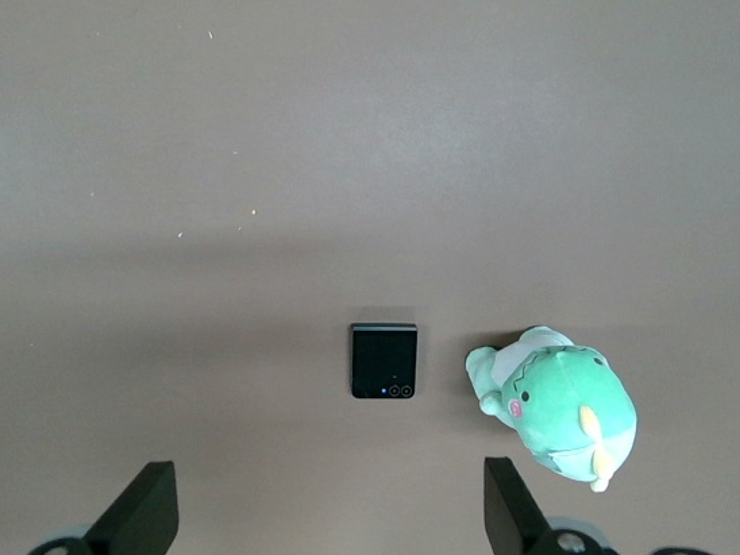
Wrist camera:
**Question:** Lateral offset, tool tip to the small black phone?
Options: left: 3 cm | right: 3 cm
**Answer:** right: 3 cm

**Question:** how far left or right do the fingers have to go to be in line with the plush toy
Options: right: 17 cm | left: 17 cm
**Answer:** right: 17 cm

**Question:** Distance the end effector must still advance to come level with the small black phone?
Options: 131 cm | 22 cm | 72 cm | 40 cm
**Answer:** 40 cm

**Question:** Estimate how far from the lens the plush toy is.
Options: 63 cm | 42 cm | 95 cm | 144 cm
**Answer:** 42 cm

